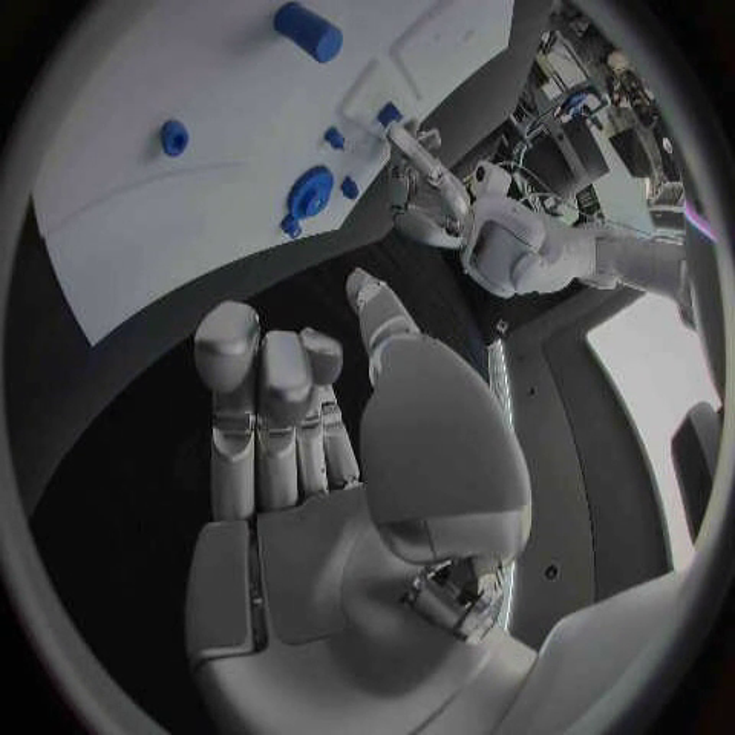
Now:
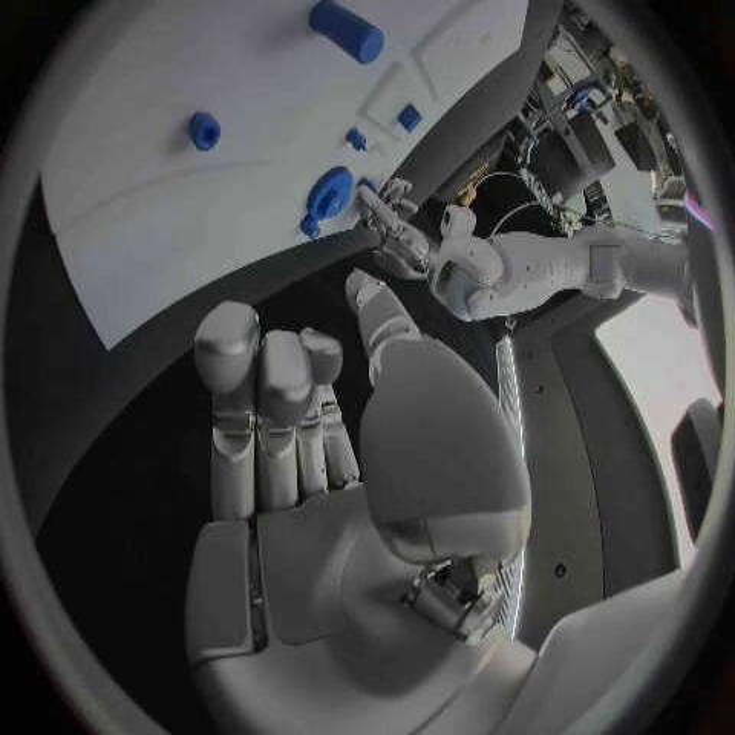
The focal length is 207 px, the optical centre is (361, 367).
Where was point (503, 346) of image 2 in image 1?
[494, 349]
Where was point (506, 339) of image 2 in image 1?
[497, 342]
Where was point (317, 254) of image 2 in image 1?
[303, 254]
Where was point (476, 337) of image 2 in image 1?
[467, 341]
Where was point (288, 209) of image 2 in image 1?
[268, 208]
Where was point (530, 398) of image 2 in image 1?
[521, 400]
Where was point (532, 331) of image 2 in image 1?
[523, 333]
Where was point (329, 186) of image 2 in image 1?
[309, 185]
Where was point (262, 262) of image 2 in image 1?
[245, 261]
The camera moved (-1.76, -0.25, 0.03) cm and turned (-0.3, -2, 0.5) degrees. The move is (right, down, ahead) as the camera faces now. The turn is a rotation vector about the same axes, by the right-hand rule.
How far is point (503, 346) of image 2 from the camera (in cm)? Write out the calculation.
Match in image 1: (494, 349)
Lens distortion: too large to triangulate
Depth by eye: about 223.8 cm
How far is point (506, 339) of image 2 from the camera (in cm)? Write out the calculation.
Match in image 1: (497, 342)
Lens distortion: too large to triangulate
Depth by eye: about 225.8 cm
